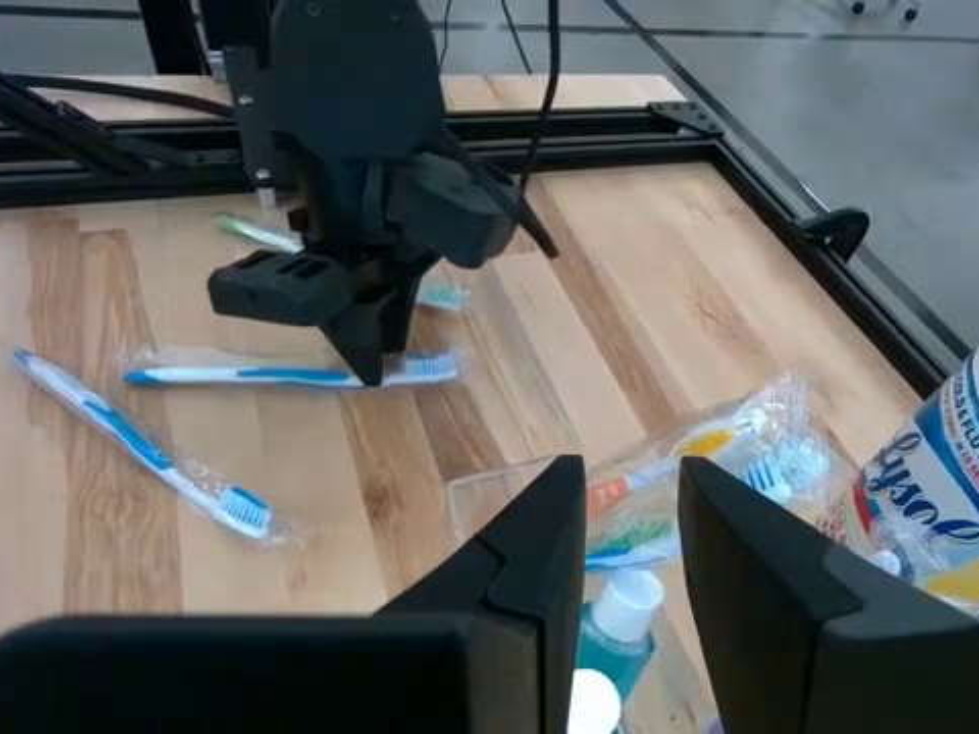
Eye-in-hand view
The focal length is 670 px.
Relative to the jaws, the side-to-side position of the blue-white toothbrush at (235, 508) is 174 millimeters left.
The forward offset of the blue-white toothbrush at (235, 508) from the gripper's fingertips along the tool axis is 183 millimeters.
